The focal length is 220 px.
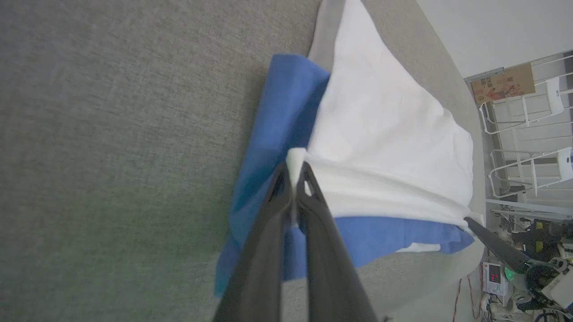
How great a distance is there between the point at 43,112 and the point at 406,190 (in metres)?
0.257

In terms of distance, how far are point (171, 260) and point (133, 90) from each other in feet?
0.261

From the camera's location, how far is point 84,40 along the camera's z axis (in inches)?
3.42

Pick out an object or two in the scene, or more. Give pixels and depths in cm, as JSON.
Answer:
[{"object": "garment", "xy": [384, 134], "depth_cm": 20.3}]

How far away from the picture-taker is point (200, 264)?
0.108 metres

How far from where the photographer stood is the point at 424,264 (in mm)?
274

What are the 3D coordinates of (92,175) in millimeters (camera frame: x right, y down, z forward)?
(-78, 10, 87)

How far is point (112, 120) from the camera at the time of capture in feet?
0.300

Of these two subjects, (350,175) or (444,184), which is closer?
(350,175)

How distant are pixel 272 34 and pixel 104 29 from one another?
88mm

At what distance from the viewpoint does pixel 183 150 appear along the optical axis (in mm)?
108

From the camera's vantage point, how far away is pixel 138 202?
3.76 inches

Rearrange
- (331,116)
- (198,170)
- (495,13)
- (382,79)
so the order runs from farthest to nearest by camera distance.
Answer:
(495,13) > (382,79) > (331,116) > (198,170)

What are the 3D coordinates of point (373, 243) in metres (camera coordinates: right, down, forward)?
(0.073, 0.076, 0.180)

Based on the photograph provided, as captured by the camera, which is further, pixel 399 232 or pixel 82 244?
pixel 399 232

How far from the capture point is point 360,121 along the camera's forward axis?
17.9 centimetres

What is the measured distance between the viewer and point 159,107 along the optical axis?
0.102 metres

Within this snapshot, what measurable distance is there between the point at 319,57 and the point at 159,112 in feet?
0.372
